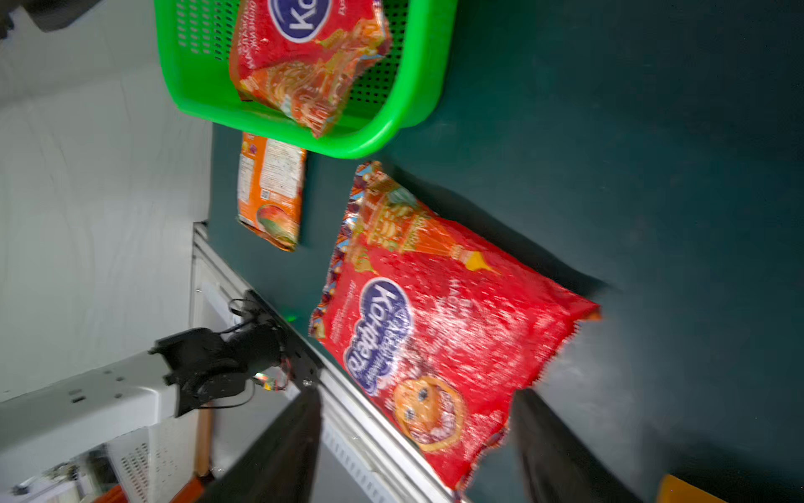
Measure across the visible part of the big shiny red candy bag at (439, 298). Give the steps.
Actual span ≈ 19.2 cm
Edge pixels: (373, 401), (479, 237)
Apparent span = √((479 − 373)² + (401 − 237)²) = 195 px
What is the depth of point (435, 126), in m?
0.270
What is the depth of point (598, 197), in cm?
20.8
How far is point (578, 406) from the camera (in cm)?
23.3
